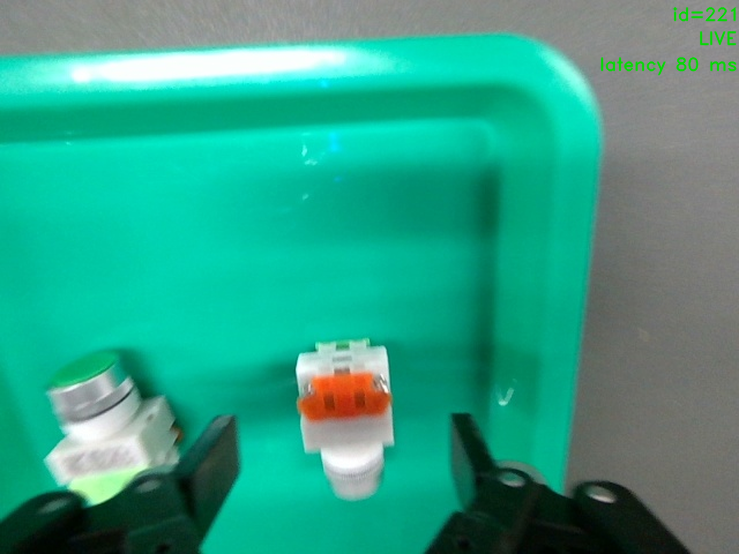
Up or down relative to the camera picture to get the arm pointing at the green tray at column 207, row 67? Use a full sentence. To point right at the green tray at column 207, row 67, the image-frame shift for the gripper is up.
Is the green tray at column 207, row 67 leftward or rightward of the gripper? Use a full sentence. To grasp the green tray at column 207, row 67, the jaws have to slide left.
